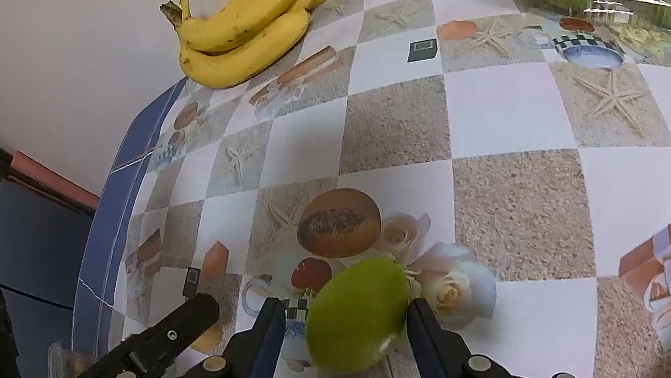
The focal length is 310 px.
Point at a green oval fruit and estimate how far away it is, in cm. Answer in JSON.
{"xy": [357, 315], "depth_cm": 10.5}
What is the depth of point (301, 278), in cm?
17.1
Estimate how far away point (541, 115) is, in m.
0.13
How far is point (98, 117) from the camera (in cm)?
53.7
